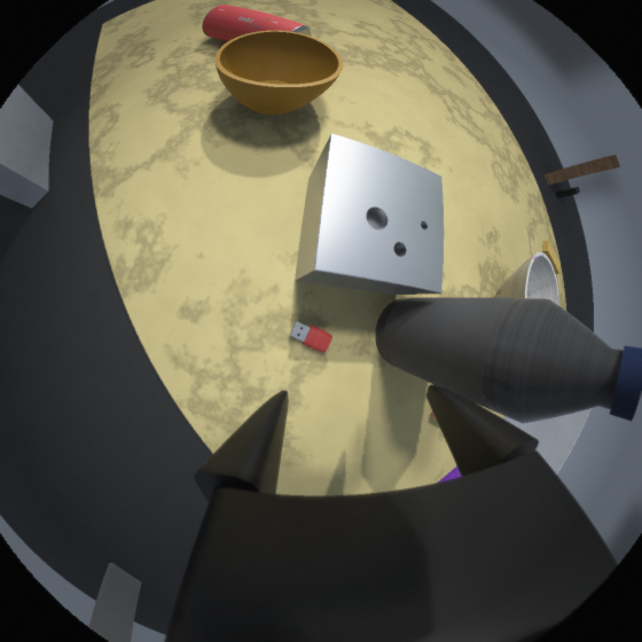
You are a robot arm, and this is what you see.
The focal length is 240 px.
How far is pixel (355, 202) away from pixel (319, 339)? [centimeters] 10.3
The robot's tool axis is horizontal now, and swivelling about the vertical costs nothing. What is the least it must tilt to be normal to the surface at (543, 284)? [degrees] 28
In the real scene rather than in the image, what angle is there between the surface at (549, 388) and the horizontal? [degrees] 63
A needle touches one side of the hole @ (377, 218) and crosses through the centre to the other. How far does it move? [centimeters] 1.4
